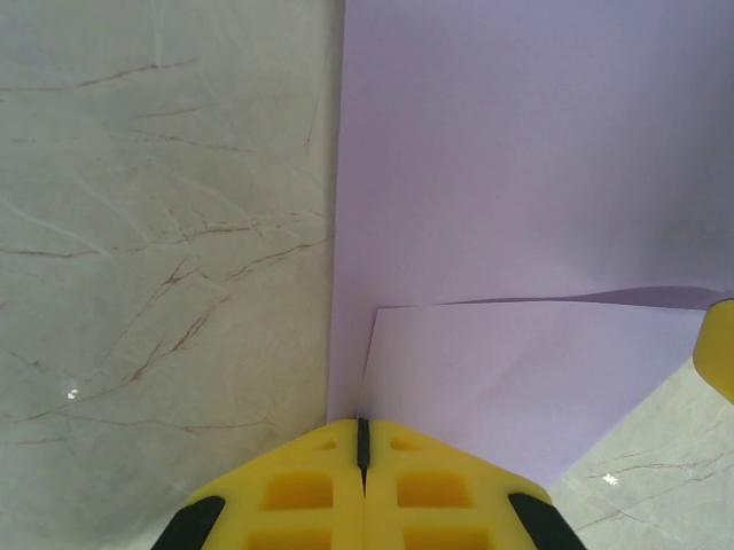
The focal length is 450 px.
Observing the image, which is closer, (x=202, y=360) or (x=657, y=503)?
(x=202, y=360)

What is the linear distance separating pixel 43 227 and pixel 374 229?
0.053 m

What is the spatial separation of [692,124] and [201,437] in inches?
4.78

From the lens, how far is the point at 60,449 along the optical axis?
7.8cm

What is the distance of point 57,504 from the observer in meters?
0.080

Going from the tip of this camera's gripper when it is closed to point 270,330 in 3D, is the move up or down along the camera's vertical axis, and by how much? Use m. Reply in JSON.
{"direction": "up", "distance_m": 0.025}

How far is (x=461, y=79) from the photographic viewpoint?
0.080 meters

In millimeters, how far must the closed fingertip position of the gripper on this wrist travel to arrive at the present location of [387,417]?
8

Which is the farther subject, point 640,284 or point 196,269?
point 640,284

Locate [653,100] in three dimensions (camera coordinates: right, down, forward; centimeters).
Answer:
(6.1, -3.7, 9.3)

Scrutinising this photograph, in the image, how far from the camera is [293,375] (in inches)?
3.41

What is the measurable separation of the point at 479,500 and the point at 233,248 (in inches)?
2.15

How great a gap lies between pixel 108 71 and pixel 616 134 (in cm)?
9.4

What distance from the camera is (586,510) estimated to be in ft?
0.401

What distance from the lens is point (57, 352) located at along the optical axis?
7.4cm

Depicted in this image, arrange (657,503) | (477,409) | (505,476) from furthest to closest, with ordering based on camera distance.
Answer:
1. (657,503)
2. (477,409)
3. (505,476)

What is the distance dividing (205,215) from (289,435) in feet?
0.152

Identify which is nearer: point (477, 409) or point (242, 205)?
point (242, 205)

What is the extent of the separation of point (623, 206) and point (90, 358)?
0.110 m

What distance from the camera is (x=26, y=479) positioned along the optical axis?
0.255ft

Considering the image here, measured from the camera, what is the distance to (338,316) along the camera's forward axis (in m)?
0.086

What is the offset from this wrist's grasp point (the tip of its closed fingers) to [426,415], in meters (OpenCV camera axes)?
(0.014, -0.005, 0.006)

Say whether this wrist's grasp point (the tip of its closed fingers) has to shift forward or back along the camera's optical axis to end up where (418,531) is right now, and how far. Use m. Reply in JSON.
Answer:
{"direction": "back", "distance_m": 0.035}

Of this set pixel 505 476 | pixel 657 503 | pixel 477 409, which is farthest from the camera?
pixel 657 503

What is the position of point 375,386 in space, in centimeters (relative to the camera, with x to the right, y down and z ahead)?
(0.3, 2.3, 9.3)

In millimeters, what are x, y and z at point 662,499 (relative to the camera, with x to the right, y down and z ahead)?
(88, 65, 131)

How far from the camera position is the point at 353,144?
7.8 centimetres
